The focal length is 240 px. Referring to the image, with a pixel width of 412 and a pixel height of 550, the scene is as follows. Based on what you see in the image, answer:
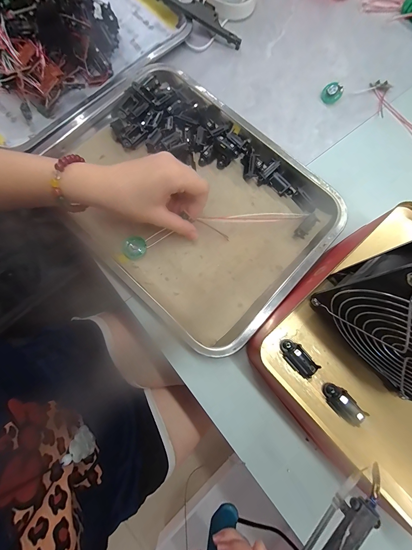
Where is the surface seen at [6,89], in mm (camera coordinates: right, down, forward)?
(-281, -262, 341)

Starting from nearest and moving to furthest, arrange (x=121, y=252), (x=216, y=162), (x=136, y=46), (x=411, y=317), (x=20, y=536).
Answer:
(x=411, y=317)
(x=20, y=536)
(x=121, y=252)
(x=216, y=162)
(x=136, y=46)

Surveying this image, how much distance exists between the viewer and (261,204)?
12.63 inches

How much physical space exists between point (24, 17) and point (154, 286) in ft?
1.18

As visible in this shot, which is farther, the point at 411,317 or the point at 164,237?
the point at 164,237

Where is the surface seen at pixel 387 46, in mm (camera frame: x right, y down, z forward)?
(291, -367, 389)

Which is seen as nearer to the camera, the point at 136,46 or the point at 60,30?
the point at 60,30

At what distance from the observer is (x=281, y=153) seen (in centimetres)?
32.0

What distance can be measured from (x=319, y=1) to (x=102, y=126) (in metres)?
0.43

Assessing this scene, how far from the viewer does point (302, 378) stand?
0.715ft

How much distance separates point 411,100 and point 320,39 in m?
0.17

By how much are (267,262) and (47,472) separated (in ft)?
1.02

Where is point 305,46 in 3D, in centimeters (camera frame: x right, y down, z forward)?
(15.9, -36.6, 38.8)

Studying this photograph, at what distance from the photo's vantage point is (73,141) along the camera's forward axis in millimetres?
323

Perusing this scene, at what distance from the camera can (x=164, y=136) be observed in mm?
320

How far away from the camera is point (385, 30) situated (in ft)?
1.29

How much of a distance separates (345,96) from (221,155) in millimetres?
226

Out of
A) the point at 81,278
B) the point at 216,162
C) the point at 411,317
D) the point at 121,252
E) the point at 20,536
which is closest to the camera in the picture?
the point at 411,317

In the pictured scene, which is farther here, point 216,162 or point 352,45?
point 352,45

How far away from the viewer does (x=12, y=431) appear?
204 millimetres

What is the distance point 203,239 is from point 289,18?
1.356 ft

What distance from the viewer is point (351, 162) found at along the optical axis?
340 millimetres

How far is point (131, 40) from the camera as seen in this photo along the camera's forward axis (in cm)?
37.4
